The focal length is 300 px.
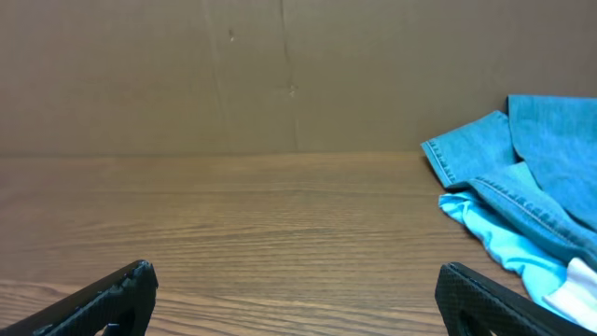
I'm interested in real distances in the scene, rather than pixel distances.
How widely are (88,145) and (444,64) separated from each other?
797mm

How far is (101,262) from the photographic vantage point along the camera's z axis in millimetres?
382

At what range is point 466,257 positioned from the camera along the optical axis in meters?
0.337

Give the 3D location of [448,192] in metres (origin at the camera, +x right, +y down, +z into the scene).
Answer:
(0.230, 0.039, 0.455)

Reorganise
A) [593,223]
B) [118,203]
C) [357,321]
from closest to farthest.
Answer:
[357,321] < [593,223] < [118,203]

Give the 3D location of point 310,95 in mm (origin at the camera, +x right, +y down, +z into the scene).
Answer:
(28, -137, 586)

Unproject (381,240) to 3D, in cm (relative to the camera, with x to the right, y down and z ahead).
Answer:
(10.7, 9.1, 37.6)

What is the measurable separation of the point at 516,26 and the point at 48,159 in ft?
3.390

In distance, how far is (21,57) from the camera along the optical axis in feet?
2.117

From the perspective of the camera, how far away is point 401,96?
1.841 feet

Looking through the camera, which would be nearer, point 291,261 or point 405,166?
point 291,261

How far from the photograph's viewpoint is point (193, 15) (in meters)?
0.552

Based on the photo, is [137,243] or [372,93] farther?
[372,93]

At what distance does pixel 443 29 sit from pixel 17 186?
87.0cm

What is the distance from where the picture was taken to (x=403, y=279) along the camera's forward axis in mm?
318

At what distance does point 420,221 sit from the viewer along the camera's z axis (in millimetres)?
402

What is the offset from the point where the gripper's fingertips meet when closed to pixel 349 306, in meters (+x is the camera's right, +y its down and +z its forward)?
(0.052, 0.101, 0.199)

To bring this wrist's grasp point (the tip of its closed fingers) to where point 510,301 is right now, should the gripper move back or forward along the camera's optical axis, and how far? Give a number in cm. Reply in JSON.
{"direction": "back", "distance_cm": 2.9}

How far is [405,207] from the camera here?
433mm

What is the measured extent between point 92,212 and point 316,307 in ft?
1.357

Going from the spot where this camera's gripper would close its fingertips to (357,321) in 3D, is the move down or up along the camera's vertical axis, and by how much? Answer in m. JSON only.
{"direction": "down", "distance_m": 0.108}

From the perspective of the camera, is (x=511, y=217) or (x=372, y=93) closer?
(x=511, y=217)

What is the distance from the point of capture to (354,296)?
305mm

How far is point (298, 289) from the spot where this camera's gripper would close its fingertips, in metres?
0.243

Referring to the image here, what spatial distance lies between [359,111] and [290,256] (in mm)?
334

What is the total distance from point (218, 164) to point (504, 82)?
551 mm

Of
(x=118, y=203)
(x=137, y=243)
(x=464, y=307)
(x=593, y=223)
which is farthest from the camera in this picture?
(x=118, y=203)
